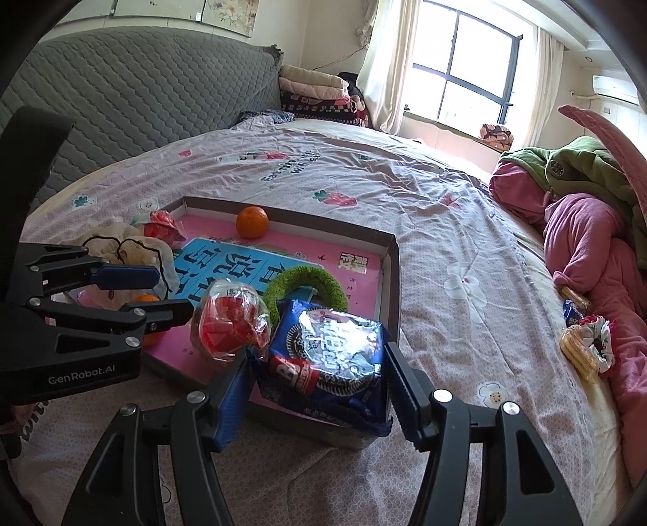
**Question:** What's the depth to the surface at [377, 482]? I need it in cm. Round it. Write numbers in words.
**Answer:** eleven centimetres

**Question:** What's the depth to the surface at [423, 109]? I need it in cm. Round it. Write numbers in words.
**Answer:** two hundred forty-four centimetres

**Question:** What's the depth to the surface at [352, 407]? I need it in cm. Round it. Write numbers in words.
**Answer:** nine centimetres

